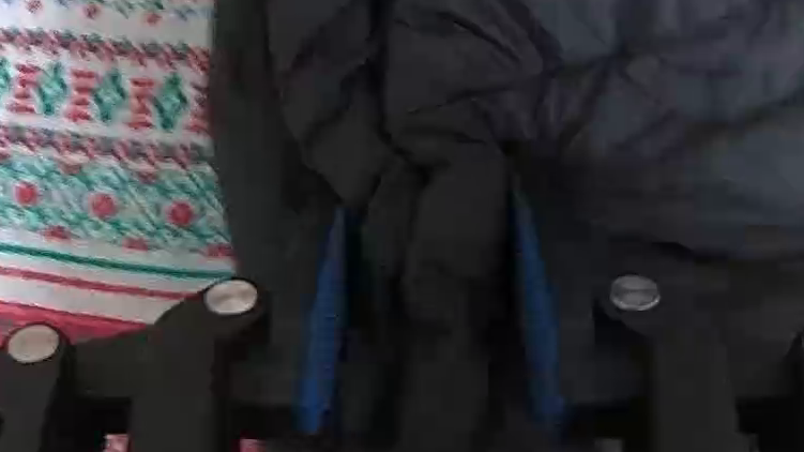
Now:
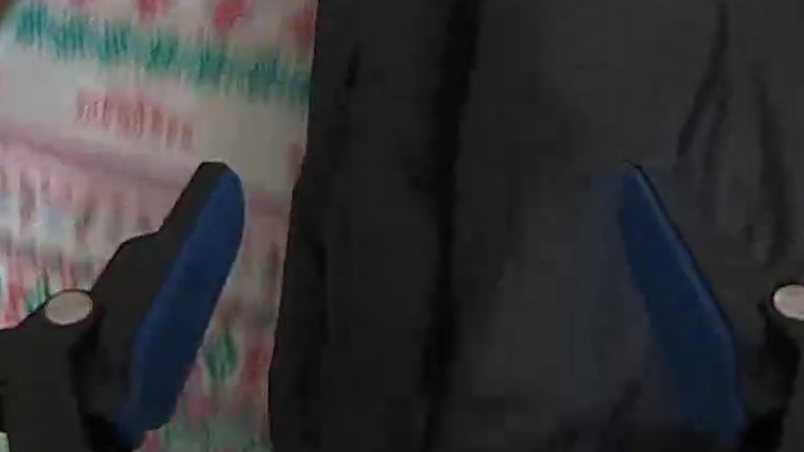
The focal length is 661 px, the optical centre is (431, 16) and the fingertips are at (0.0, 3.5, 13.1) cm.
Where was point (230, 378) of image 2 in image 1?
[182, 121]
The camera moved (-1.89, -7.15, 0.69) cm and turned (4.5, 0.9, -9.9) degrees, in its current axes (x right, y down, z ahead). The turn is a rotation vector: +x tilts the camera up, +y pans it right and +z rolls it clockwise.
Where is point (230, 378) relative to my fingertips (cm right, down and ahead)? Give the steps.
Match in image 1: (182, 121)
Lens distortion: too large to triangulate
Depth by eye: about 15.7 cm
Right of the camera: about -5.6 cm
Down from the camera: about 10.0 cm
Offset = (right, down, depth) - fingertips = (-5.6, 10.0, 15.7) - (0.0, 3.5, 13.1) = (-5.6, 6.5, 2.6) cm
Would closing now pinch that exact spot? no
